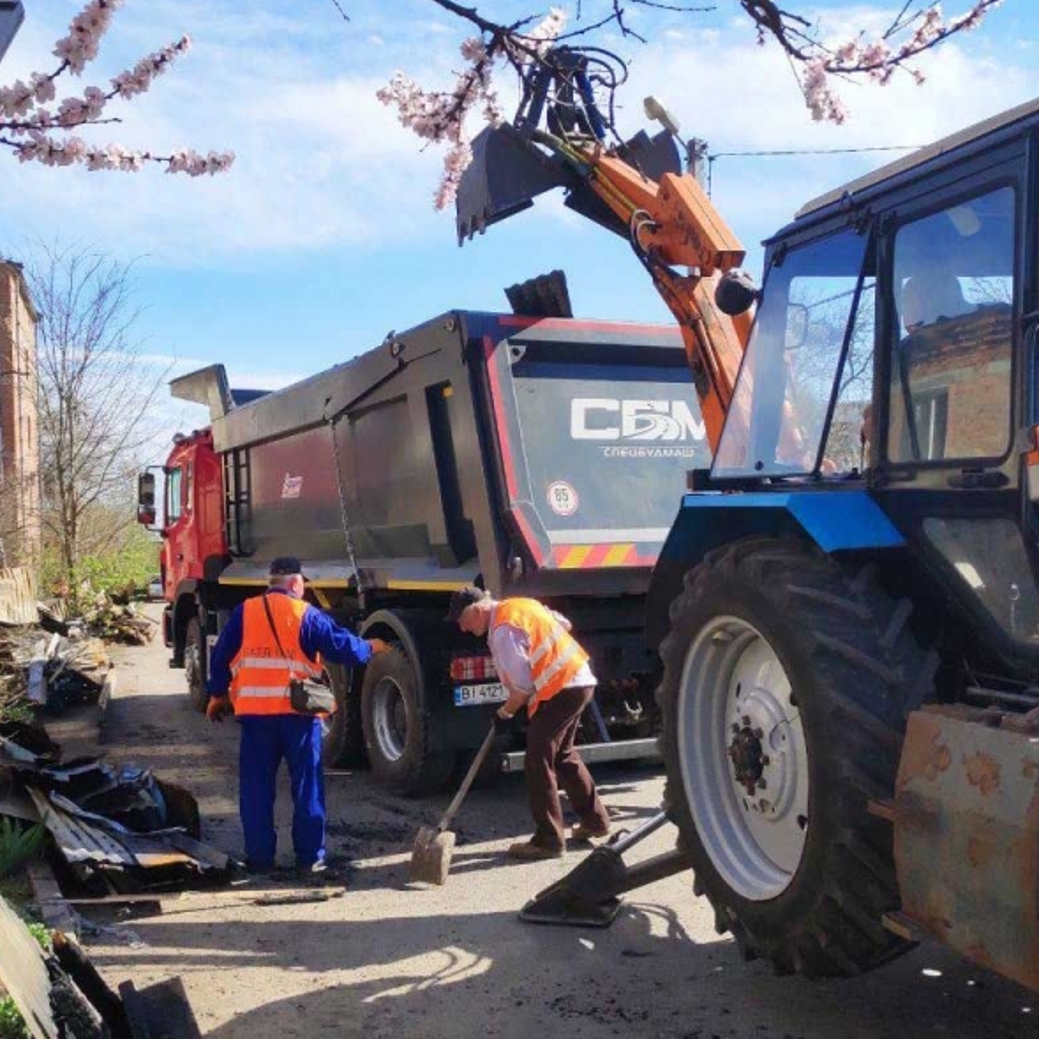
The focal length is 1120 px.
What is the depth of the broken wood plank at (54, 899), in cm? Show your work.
Edge pixels: (30, 864), (74, 937)
Physical size: about 38.5 cm
Size in the image = sqrt((74 - 30)^2 + (937 - 864)^2) = 85 px
Depth = focal length * physical size / size in the image = 1120 * 38.5 / 85 = 507.3 cm
